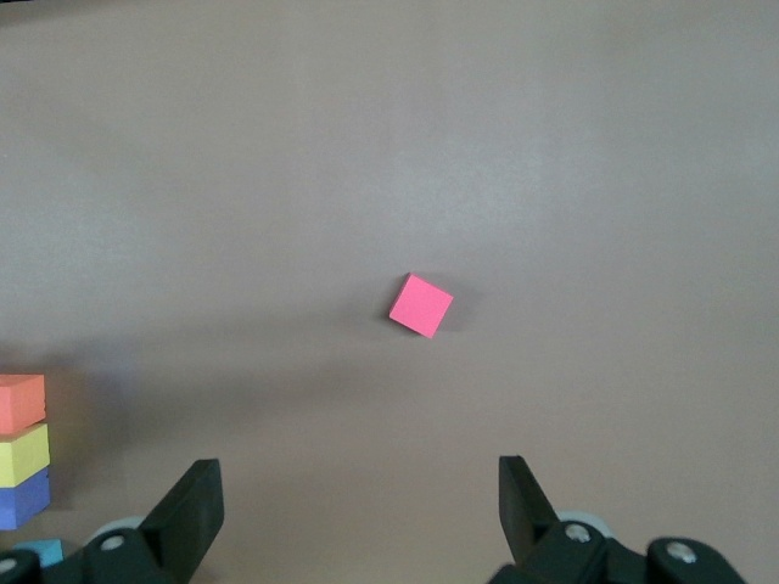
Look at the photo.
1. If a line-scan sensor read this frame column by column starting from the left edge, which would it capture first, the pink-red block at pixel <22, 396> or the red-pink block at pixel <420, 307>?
The pink-red block
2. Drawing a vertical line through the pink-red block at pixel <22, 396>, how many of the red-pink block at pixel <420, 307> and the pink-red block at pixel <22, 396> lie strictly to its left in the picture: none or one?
None
